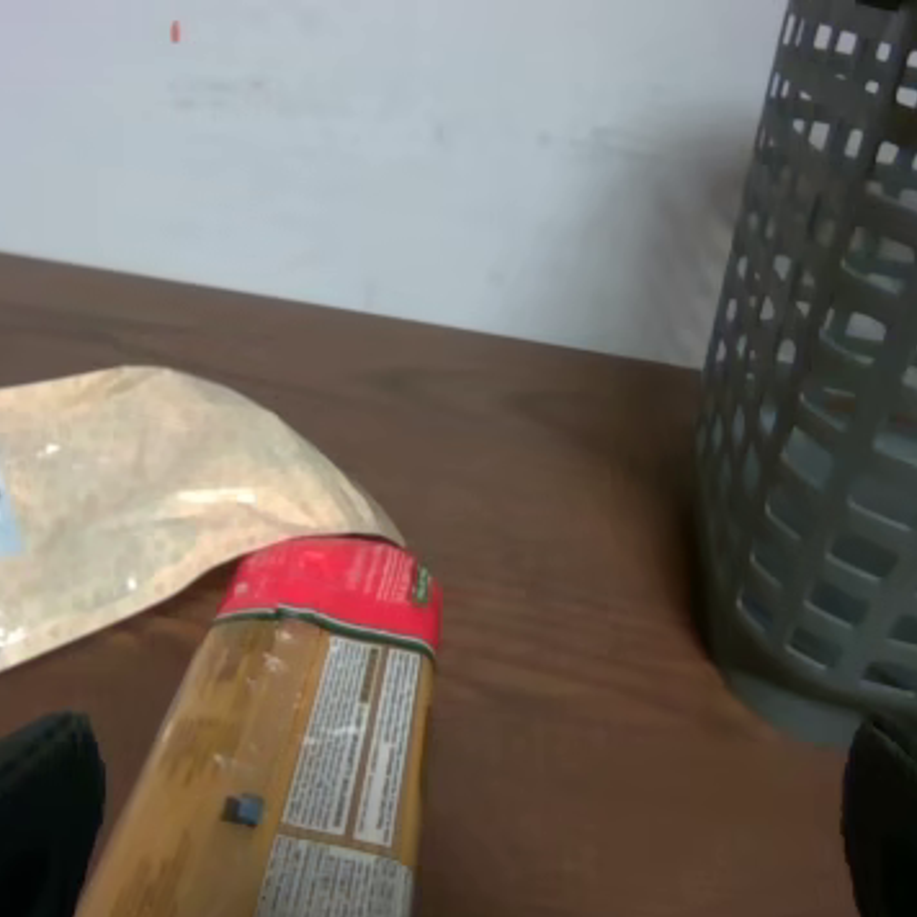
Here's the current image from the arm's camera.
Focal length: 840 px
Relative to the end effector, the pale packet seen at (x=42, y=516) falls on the left.
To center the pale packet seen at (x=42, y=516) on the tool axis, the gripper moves 156 millimeters left and 86 millimeters down.
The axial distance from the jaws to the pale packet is 207 millimeters.
